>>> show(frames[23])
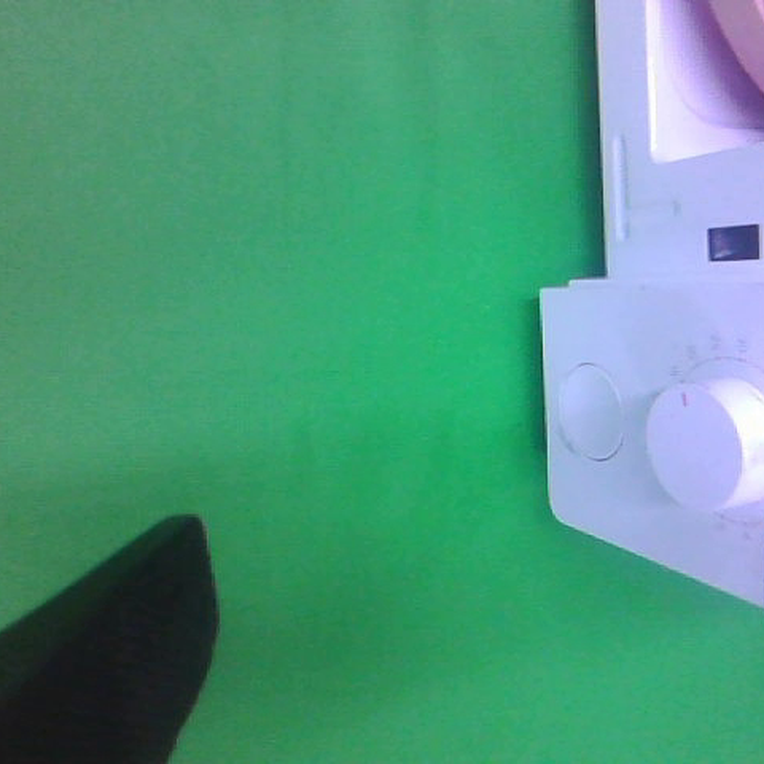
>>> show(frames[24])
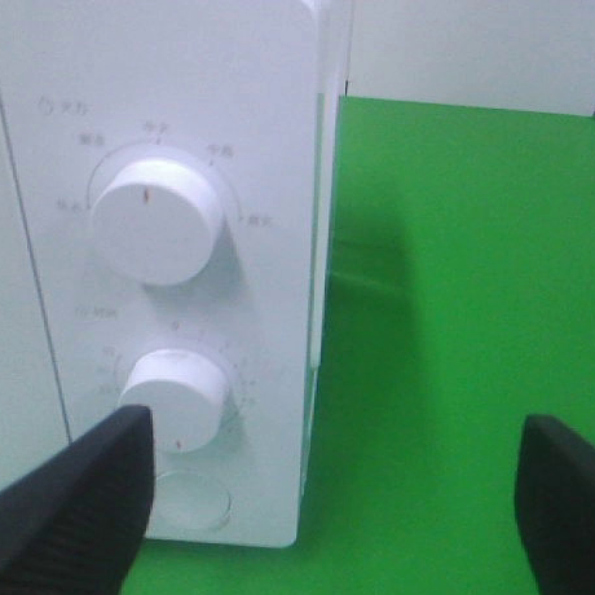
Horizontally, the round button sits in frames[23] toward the right.
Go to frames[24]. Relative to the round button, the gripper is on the right.
